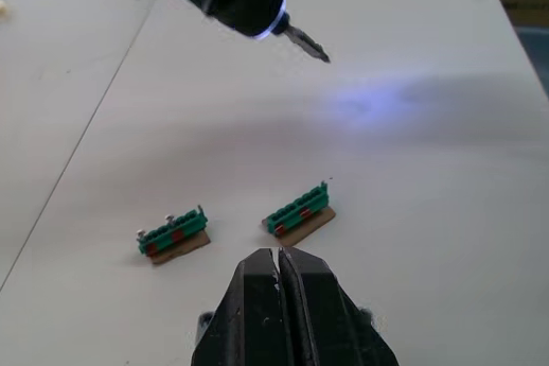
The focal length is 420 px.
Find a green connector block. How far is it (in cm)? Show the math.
Position in the image: (285, 219)
Edge pixels: (267, 230), (327, 192)
Size in pixels = √((327 - 267)² + (230 - 192)²) = 71 px
Physical size ≈ 4.8 cm
Depth = focal length × physical size / size in pixels = 420 × 4.8 / 71 = 28.4 cm
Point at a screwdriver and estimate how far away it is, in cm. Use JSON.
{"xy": [248, 2], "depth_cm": 25.7}
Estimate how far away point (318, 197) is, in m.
0.28
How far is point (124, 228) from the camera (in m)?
0.31
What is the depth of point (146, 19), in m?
0.51
